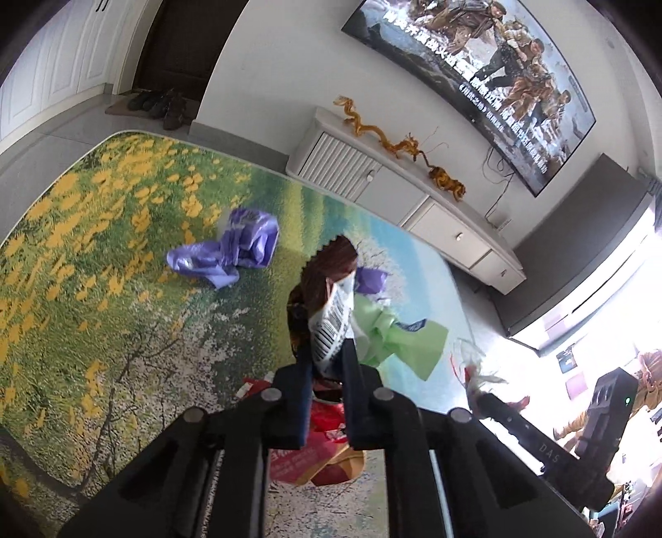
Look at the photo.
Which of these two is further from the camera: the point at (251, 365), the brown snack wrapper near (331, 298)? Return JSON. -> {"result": "point at (251, 365)"}
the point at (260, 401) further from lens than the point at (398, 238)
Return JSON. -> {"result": false}
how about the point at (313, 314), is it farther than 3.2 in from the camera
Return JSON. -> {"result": true}
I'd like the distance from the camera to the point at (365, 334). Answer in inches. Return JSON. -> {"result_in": 7.2}
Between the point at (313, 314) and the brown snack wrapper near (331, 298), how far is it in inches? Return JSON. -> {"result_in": 0.4}
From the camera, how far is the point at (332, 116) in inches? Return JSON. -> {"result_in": 38.6}
